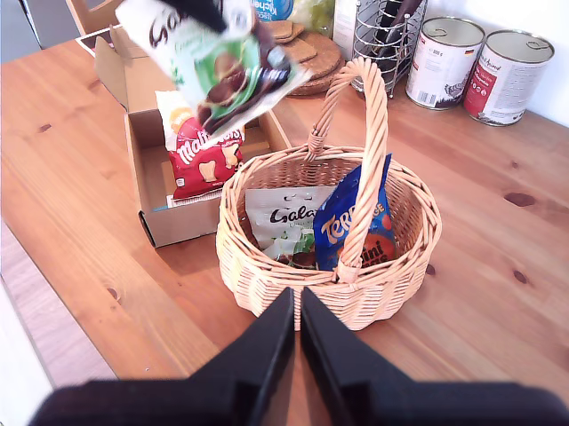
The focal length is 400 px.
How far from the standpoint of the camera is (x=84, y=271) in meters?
0.475

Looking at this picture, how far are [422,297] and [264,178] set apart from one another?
226mm

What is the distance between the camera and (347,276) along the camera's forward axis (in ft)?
1.059

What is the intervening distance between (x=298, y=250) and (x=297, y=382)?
0.134 m

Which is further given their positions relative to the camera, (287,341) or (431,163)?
(431,163)

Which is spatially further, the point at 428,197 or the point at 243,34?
the point at 428,197

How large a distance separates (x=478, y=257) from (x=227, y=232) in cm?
32.1

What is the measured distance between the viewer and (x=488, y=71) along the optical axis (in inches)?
24.77

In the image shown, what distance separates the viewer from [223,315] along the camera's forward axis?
0.440 metres

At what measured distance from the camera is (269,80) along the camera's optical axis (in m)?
0.331

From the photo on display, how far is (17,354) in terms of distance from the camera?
0.405 m

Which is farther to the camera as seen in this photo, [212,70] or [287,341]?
[212,70]

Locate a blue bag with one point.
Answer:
(336, 231)

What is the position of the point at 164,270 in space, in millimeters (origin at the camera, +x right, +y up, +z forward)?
(-149, -65, 477)

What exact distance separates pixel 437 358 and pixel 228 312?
22.5 centimetres

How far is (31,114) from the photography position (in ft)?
2.213

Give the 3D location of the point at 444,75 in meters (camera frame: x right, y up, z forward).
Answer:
(0.249, 0.227, 0.656)

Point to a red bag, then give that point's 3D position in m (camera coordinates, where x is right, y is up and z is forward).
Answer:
[204,160], at (-0.110, 0.071, 0.519)

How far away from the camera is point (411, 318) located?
44.3cm
